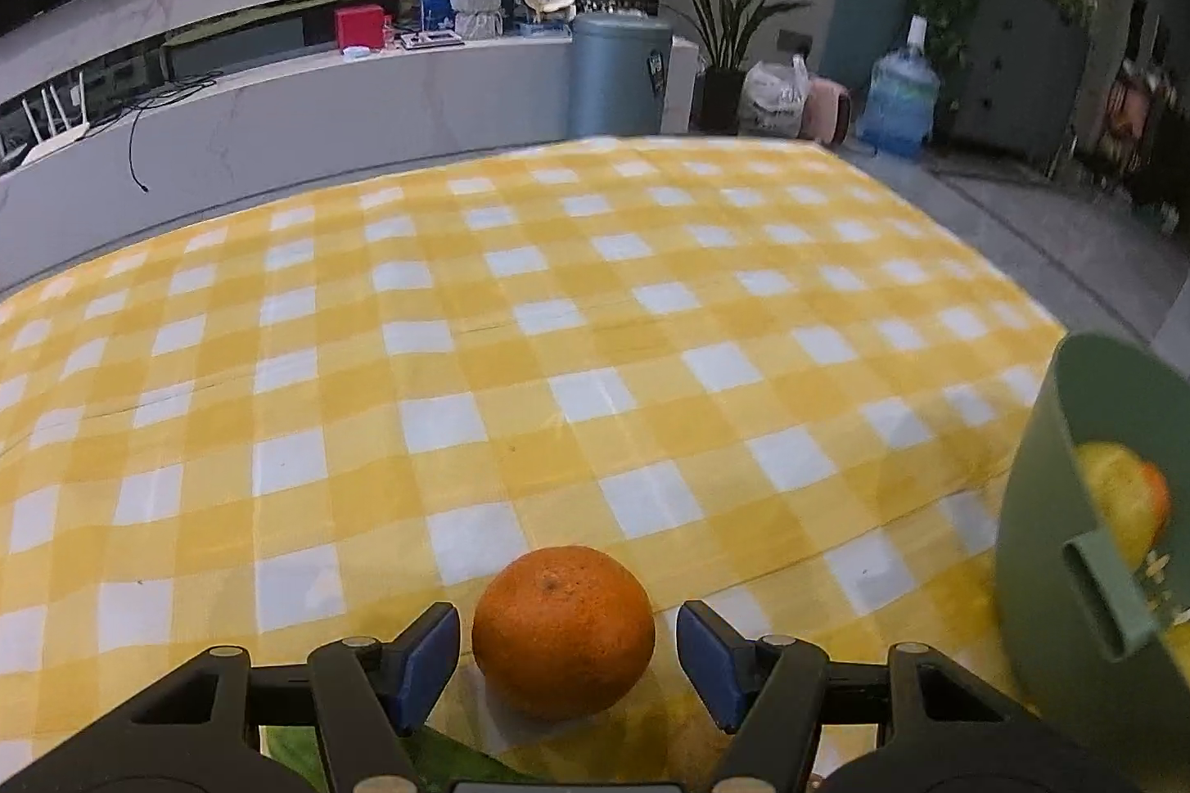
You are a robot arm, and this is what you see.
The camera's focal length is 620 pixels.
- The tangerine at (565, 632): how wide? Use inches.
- 1.8in
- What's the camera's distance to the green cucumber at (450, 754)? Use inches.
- 4.8in
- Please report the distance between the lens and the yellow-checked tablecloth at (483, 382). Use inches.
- 9.5in
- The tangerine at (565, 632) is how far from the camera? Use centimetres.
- 13.9cm
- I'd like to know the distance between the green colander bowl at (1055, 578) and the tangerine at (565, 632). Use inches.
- 5.3in
